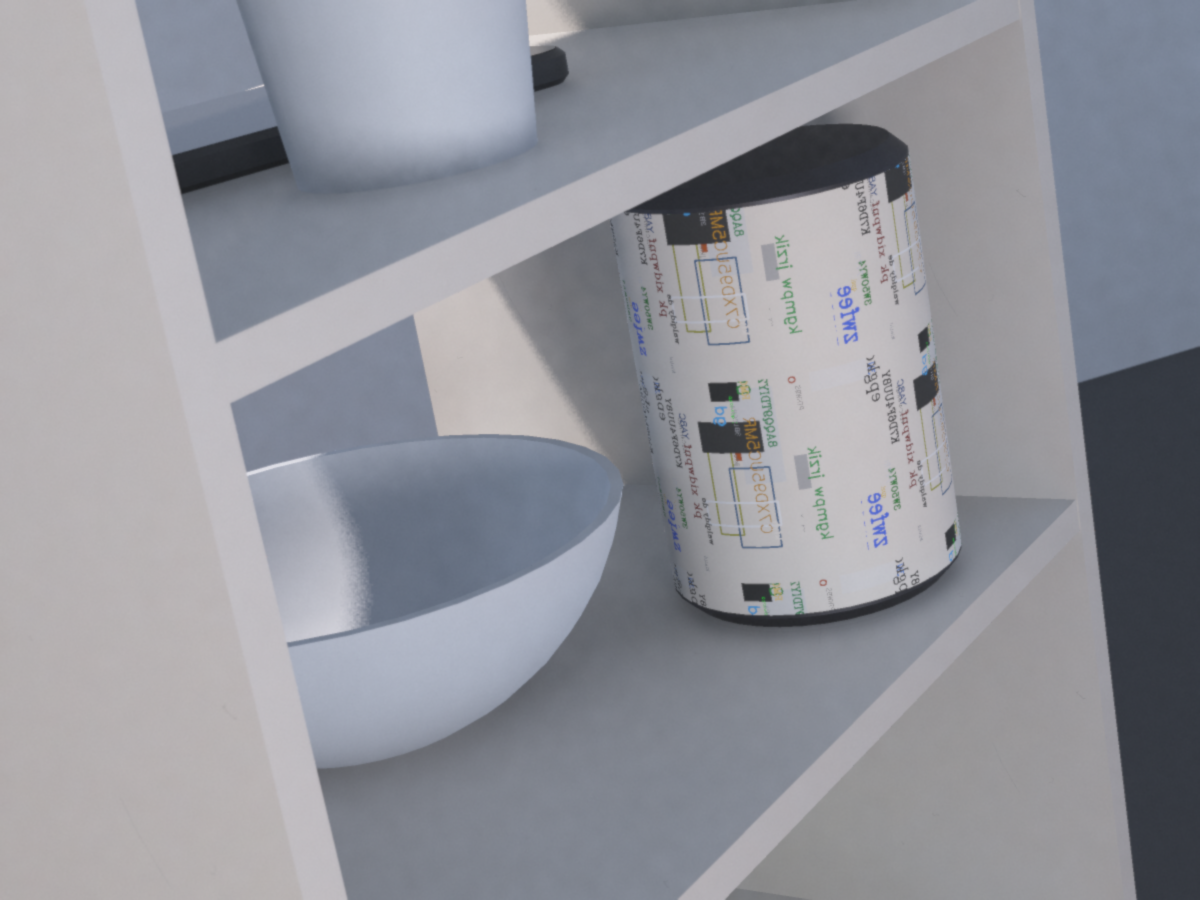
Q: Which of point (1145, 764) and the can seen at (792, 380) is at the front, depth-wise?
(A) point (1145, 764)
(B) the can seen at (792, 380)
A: B
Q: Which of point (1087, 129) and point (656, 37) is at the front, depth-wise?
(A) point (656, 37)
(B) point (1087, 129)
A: A
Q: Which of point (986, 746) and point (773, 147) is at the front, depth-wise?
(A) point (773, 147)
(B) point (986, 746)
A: A
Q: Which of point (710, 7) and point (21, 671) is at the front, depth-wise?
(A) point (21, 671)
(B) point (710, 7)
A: A
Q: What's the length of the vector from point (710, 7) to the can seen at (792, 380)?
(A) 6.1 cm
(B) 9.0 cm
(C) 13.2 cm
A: C
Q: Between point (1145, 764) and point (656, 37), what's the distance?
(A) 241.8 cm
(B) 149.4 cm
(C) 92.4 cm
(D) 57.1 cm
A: A
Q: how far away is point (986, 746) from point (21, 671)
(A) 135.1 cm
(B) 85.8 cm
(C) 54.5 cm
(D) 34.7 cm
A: D
